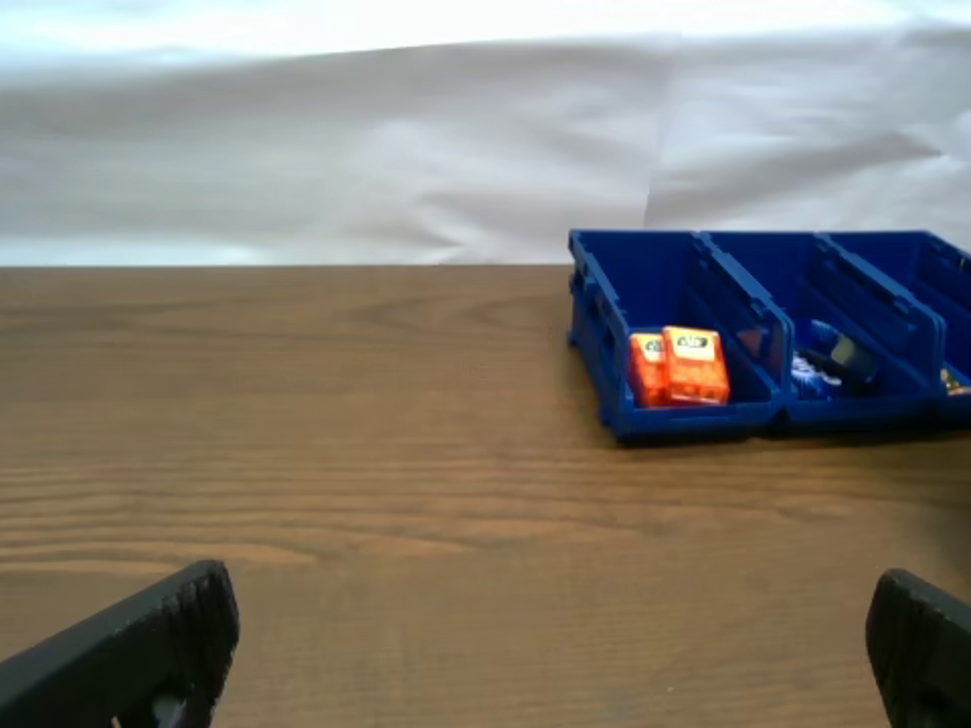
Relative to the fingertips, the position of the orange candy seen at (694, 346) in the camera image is higher.
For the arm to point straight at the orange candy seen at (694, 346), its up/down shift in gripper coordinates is 97 millimeters down.
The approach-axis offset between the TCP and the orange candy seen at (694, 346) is 303 millimeters.
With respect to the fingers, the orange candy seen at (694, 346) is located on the right.
